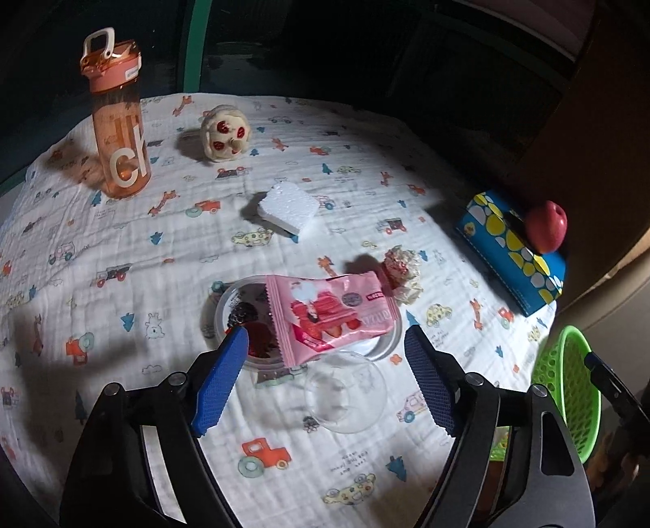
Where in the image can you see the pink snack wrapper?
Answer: (331,311)
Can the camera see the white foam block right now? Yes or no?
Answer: Yes
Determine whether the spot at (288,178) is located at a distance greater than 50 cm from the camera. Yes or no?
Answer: No
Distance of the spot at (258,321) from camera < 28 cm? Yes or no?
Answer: Yes
